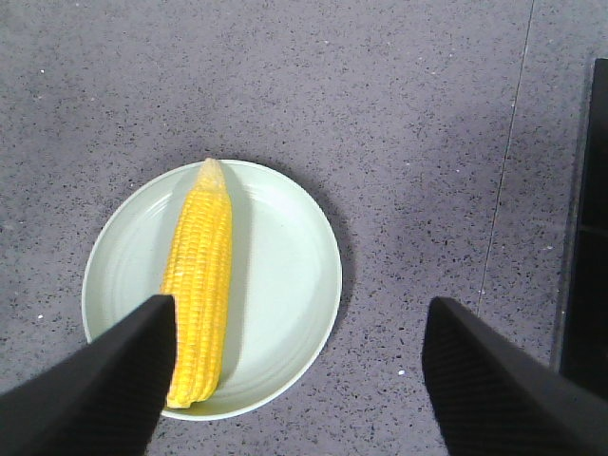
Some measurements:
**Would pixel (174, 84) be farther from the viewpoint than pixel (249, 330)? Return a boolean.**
true

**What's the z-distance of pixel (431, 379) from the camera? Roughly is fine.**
Roughly 11 cm from the viewpoint.

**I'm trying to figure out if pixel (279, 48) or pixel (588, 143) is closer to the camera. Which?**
It's pixel (588, 143).

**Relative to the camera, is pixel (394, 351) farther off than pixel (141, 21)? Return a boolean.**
false

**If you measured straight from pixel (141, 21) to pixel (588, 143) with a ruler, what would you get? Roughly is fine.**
Around 44 cm.

